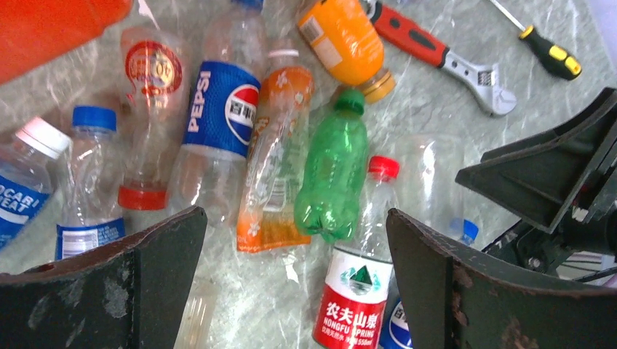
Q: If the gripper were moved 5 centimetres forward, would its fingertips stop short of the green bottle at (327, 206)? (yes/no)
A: Yes
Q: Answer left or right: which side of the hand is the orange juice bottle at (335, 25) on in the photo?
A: Right
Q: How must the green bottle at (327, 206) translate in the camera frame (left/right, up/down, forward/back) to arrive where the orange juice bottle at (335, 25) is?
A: Right: 0.9 centimetres, then up: 16.8 centimetres, then forward: 2.8 centimetres
